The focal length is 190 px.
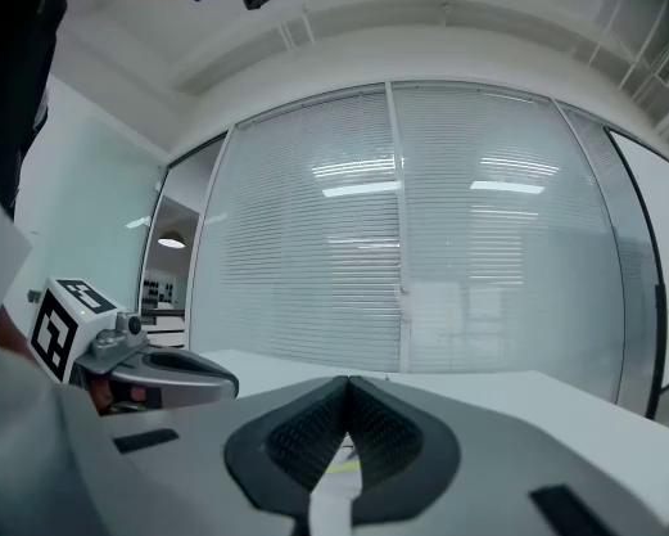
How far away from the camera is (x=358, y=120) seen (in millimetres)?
892

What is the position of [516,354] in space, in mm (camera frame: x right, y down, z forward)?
(620, 283, 464)

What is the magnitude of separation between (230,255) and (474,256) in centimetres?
108.5

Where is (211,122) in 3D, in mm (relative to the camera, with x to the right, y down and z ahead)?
(-1126, -1335, 1404)

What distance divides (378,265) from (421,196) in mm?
326

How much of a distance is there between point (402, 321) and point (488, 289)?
0.324 m

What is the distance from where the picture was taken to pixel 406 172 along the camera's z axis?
734 mm

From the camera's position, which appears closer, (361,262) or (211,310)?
(361,262)

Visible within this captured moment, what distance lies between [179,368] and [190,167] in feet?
7.410

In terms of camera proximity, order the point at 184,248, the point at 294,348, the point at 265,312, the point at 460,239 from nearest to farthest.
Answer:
the point at 460,239, the point at 294,348, the point at 265,312, the point at 184,248

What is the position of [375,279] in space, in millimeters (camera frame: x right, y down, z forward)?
(148, 41, 687)

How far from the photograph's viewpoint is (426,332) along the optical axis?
58.7 cm

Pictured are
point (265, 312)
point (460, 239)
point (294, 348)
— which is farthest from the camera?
point (265, 312)

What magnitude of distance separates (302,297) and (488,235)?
0.746 metres

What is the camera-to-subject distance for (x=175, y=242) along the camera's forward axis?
106.90 inches

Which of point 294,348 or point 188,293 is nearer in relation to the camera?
point 294,348

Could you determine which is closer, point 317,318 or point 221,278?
point 317,318

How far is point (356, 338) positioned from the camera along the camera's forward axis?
661mm

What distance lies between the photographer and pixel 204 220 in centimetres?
107.6

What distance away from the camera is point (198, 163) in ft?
5.186

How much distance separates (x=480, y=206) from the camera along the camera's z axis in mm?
613

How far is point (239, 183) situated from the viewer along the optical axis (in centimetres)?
105.5

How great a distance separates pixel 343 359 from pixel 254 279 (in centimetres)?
52.7
